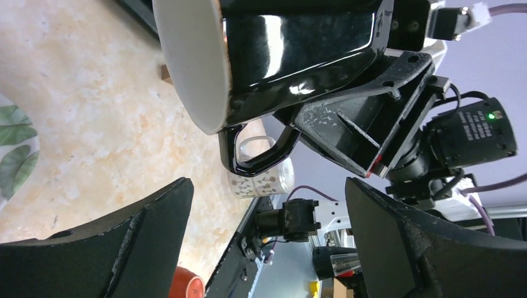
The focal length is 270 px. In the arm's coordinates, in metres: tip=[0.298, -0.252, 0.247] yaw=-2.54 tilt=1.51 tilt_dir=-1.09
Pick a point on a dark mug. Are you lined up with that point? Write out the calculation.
Dark mug: pixel (260, 55)
Going straight down, the gripper lands at: (29, 231)
Offset right in the image: about -0.066 m (measured in the arm's xy plane; from this camera angle, the point appears right of the landing spot)
Offset up in the image: about 0.017 m
Image right, in the arm's axes = (cos(yaw), sin(yaw)) = (cos(-2.54), sin(-2.54)) = (-0.824, -0.566)
Image up, in the arm's axes = (-sin(yaw), cos(yaw)) = (0.566, -0.824)
Move = offset right * image right + offset up * image up = -0.066 * (-0.824, -0.566) + 0.017 * (0.566, -0.824) = (0.064, 0.023) m
Goal = tip + move = (0.298, -0.252) + (0.064, 0.023) = (0.362, -0.229) m
Distance to move = sqrt(0.064^2 + 0.023^2) = 0.068 m
Lined up (within 0.02 m)? 0.068 >= 0.02, so no
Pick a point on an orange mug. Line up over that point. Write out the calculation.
Orange mug: pixel (189, 282)
Going straight down, the gripper lands at: (29, 231)
Offset right in the image: about 0.165 m
Offset up in the image: about -0.026 m
Image right, in the arm's axes = (cos(yaw), sin(yaw)) = (cos(-2.54), sin(-2.54)) = (-0.824, -0.566)
Image up, in the arm's axes = (-sin(yaw), cos(yaw)) = (0.566, -0.824)
Move = offset right * image right + offset up * image up = 0.165 * (-0.824, -0.566) + (-0.026) * (0.566, -0.824) = (-0.151, -0.072) m
Goal = tip + move = (0.298, -0.252) + (-0.151, -0.072) = (0.147, -0.324) m
Distance to move = sqrt((-0.151)^2 + (-0.072)^2) = 0.167 m
Already lined up (within 0.02 m)? 0.167 >= 0.02, so no
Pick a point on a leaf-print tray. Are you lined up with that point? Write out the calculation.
Leaf-print tray: pixel (18, 136)
Going straight down, the gripper lands at: (29, 231)
Offset right in the image: about -0.046 m
Offset up in the image: about 0.068 m
Image right, in the arm's axes = (cos(yaw), sin(yaw)) = (cos(-2.54), sin(-2.54)) = (-0.824, -0.566)
Image up, in the arm's axes = (-sin(yaw), cos(yaw)) = (0.566, -0.824)
Move = offset right * image right + offset up * image up = -0.046 * (-0.824, -0.566) + 0.068 * (0.566, -0.824) = (0.076, -0.030) m
Goal = tip + move = (0.298, -0.252) + (0.076, -0.030) = (0.374, -0.282) m
Distance to move = sqrt(0.076^2 + (-0.030)^2) = 0.082 m
Lined up (within 0.02 m)? 0.082 >= 0.02, so no
